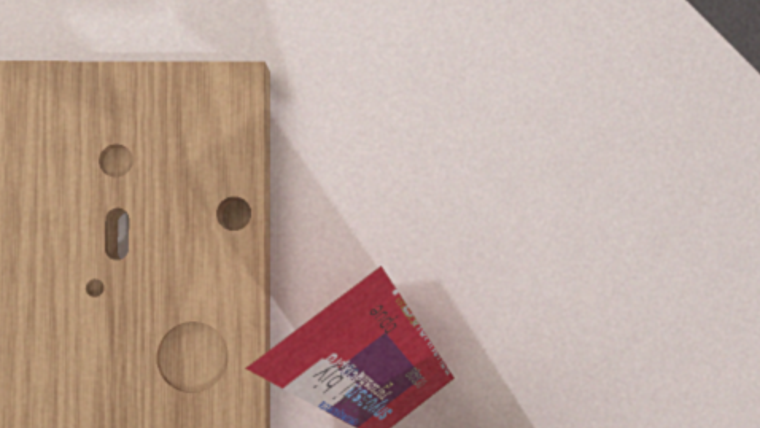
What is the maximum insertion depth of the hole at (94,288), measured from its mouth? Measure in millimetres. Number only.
5
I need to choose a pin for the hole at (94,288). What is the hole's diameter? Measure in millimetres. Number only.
8
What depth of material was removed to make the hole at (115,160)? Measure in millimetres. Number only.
4
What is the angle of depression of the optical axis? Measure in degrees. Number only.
81
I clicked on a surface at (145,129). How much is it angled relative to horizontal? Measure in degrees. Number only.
0
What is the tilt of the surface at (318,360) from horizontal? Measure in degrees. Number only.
65
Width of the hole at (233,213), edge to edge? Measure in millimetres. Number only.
14
